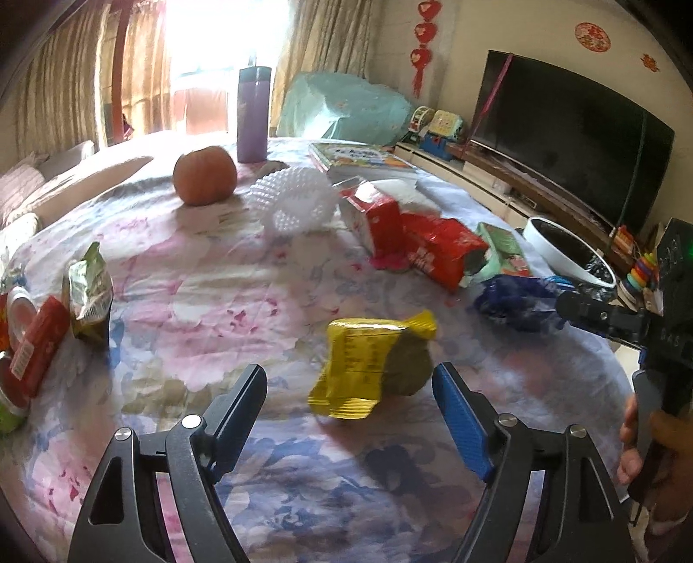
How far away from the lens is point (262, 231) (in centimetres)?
25.2

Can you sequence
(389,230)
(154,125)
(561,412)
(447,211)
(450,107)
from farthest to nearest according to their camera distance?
(154,125) > (450,107) > (447,211) > (389,230) > (561,412)

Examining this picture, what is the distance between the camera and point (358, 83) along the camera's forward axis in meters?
1.683

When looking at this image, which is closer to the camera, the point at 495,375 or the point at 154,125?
the point at 495,375

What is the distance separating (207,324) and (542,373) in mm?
255

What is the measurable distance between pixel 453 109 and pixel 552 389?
2057mm

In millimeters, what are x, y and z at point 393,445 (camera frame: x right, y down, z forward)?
(23, 77, 124)

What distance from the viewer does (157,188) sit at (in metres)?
0.331

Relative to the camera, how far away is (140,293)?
0.174m

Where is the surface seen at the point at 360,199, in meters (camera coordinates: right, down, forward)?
(0.009, -0.088, 0.231)

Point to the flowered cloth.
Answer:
[217,295]

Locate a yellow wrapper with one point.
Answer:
(368, 360)

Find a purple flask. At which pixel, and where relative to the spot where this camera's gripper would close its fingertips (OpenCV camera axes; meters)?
(254,115), offset (-0.171, -0.359, 0.246)

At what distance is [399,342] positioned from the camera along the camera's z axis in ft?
0.378

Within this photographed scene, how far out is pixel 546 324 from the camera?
0.183 meters

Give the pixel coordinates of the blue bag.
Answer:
[516,299]

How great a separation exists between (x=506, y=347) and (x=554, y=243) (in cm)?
39.5

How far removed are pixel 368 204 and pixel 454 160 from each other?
1.571m

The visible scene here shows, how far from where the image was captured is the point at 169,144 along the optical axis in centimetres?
124.3

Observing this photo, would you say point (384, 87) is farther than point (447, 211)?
Yes

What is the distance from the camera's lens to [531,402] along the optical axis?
14.8 centimetres
